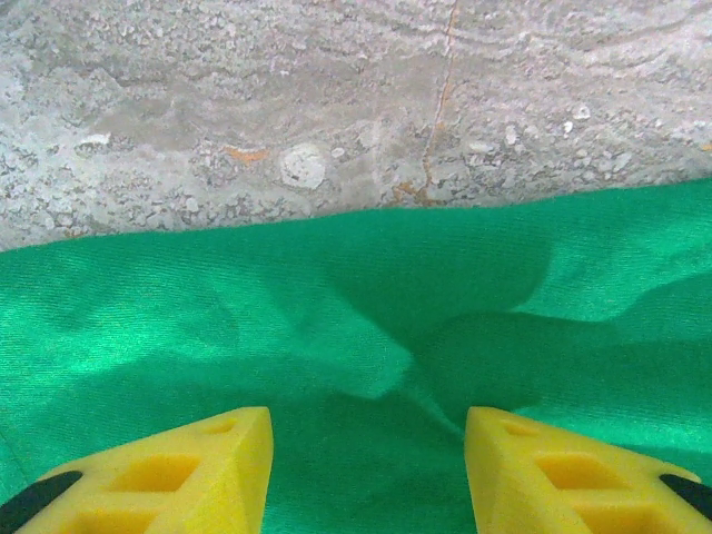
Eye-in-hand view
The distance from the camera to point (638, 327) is 0.084 m.
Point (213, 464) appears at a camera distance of 0.067 m.
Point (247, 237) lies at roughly 0.092 m from the camera.
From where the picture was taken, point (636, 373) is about 0.085 m away.
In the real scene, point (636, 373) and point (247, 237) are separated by 0.083 m, point to point.
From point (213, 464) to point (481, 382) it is 0.053 m.
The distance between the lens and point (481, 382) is 0.090 m.
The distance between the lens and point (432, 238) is 0.084 m.
